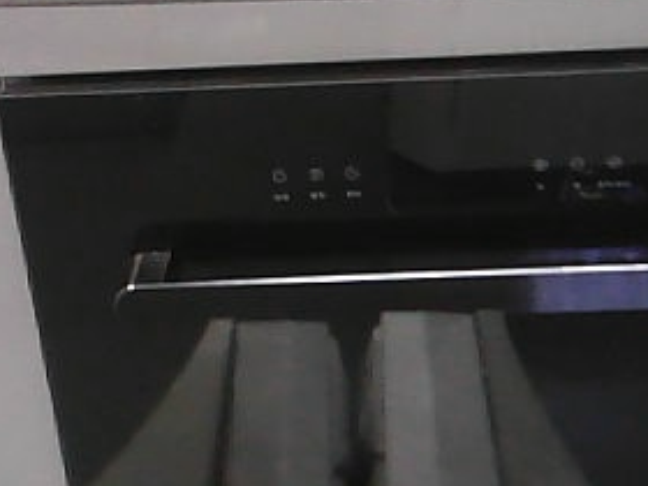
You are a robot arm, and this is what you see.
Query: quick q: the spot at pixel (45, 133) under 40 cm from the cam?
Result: no
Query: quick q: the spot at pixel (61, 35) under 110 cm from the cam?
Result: yes
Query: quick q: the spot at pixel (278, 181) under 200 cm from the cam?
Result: yes
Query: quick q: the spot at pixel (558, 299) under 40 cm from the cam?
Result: no
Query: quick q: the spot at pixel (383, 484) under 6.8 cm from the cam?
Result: no
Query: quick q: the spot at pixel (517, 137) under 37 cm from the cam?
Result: no
